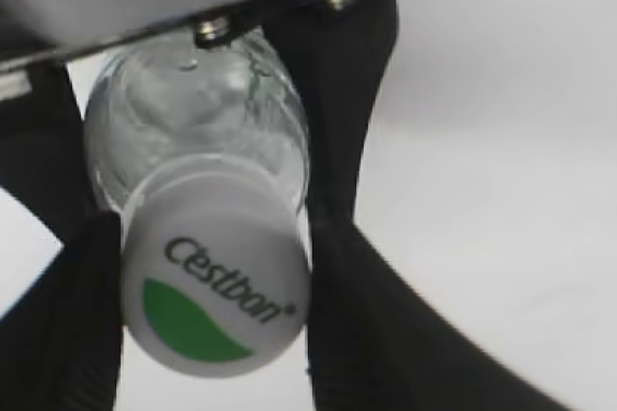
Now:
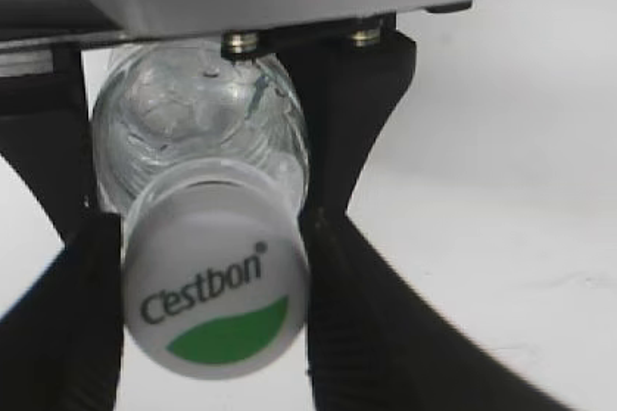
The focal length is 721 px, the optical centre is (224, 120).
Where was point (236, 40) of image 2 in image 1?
[206, 27]
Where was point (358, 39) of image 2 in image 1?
[335, 2]
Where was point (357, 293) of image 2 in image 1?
on the gripper
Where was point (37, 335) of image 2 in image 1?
on the gripper
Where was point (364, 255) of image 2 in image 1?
on the gripper
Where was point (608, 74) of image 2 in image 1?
out of view
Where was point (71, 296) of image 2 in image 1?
on the gripper
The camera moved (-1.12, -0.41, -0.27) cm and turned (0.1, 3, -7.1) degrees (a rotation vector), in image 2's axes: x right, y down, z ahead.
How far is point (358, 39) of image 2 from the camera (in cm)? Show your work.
Same point in image 1: (335, 2)
Lens distortion: small
Corrected for the turn = (335, 2) rotated by (-0.1, -3, 7.1) degrees = (310, 16)
Disparity in x = 310 − 358 = -48 px
Pixels from centre = 310 − 224 = 86 px
Depth = (focal length × move right − pixels from centre × move ahead) / disparity = (721 × (-1.12) − 86 × (-0.27)) / (-48) = (-807.52 − (-23.22)) / (-48) = -784.3 / (-48) = 16.3 cm
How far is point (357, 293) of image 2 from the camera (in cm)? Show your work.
Same point in image 1: it moves with the camera, so can't triangulate
Depth ≈ 9.0 cm
